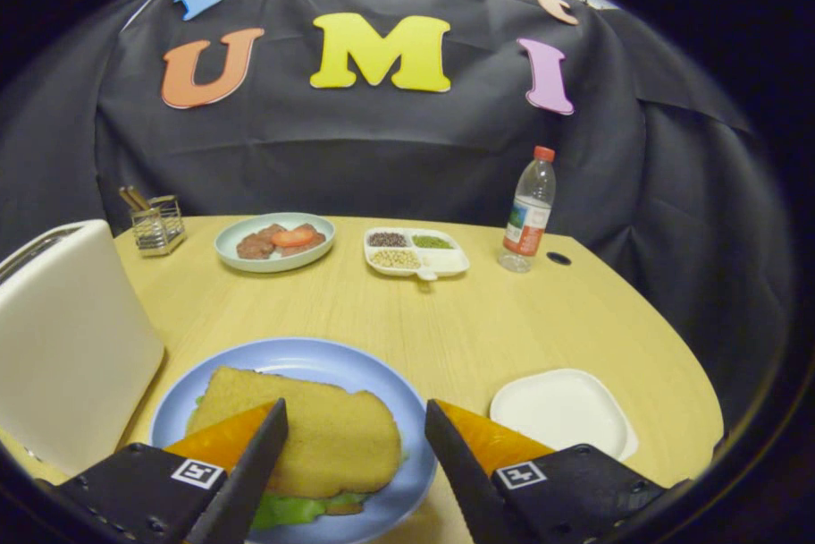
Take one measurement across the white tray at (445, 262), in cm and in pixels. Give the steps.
True size: about 16.5 cm
Opposite edges: (364, 252), (466, 256)
Size in pixels = sqrt((466 - 364)^2 + (256 - 252)^2) = 102 px
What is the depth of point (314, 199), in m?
0.704
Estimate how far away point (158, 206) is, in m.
0.423
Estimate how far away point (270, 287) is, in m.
0.370
